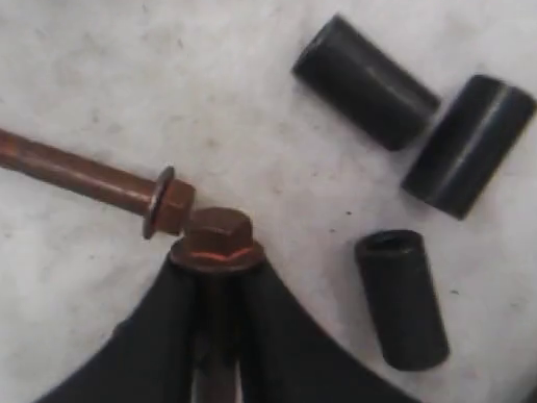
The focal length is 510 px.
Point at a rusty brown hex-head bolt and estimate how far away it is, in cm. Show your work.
Pixel: (220, 245)
Endpoints: (180, 240), (255, 240)
Span in pixels = 255 - 180 = 75 px
True span ≈ 1.6 cm
Distance from the camera = focal length * true span / span in pixels = 510 * 1.6 / 75 = 10.9 cm
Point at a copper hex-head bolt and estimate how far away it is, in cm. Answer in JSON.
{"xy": [164, 201], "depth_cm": 12.0}
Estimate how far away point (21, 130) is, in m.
0.132
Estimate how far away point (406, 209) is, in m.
0.137
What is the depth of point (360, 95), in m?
0.116
